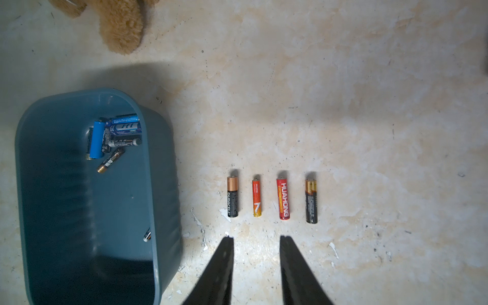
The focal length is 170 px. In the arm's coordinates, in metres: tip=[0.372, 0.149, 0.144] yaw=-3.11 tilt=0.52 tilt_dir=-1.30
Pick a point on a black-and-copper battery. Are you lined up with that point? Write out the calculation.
Black-and-copper battery: at (232, 182)
Where the gripper would land: (265, 195)
Error right in the image: about -0.042 m
Error up in the image: about 0.016 m
Image right, in the arm's axes = (cos(yaw), sin(yaw)) = (cos(-3.11), sin(-3.11)) = (-1.000, -0.032)
Image up, in the arm's axes = (-sin(yaw), cos(yaw)) = (0.032, -1.000)
Move = error right * image right + error up * image up = -0.042 * (-1.000, -0.032) + 0.016 * (0.032, -1.000) = (0.043, -0.015) m
New position = tip + move = (0.372, 0.149) + (0.043, -0.015) = (0.415, 0.134) m
Distance to move = sqrt(0.043^2 + (-0.015)^2) = 0.046 m
Lined up (within 0.02 m)? 0.046 >= 0.02, so no
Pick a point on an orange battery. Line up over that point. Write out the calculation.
Orange battery: at (256, 185)
Where the gripper would land: (265, 195)
Error right in the image: about -0.011 m
Error up in the image: about 0.012 m
Image right, in the arm's axes = (cos(yaw), sin(yaw)) = (cos(-3.11), sin(-3.11)) = (-1.000, -0.032)
Image up, in the arm's axes = (-sin(yaw), cos(yaw)) = (0.032, -1.000)
Move = error right * image right + error up * image up = -0.011 * (-1.000, -0.032) + 0.012 * (0.032, -1.000) = (0.011, -0.012) m
New position = tip + move = (0.372, 0.149) + (0.011, -0.012) = (0.383, 0.137) m
Distance to move = sqrt(0.011^2 + (-0.012)^2) = 0.016 m
Lined up to begin with (within 0.02 m)? 0.016 < 0.02, so yes
